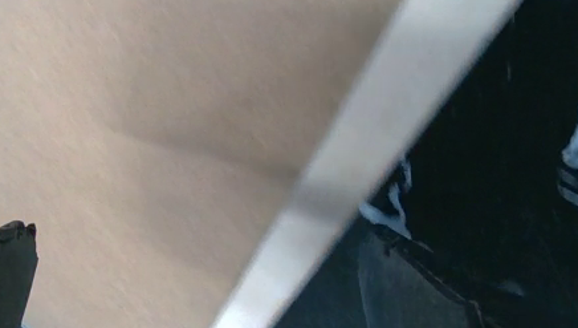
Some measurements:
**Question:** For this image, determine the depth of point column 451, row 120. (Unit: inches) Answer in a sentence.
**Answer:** Looking through the camera, point column 451, row 120 is about 5.0 in away.

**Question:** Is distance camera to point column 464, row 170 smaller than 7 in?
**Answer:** Yep.

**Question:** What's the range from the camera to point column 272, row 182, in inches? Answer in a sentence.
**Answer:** From the lens, point column 272, row 182 is about 6.2 in away.

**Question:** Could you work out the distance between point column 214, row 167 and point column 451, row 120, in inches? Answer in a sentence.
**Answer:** The direct distance between point column 214, row 167 and point column 451, row 120 works out to 2.7 in.

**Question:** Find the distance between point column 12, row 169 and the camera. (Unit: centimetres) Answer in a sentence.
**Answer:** Looking through the camera, point column 12, row 169 is about 22.3 cm away.

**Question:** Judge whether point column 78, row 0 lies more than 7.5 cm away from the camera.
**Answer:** Yep.

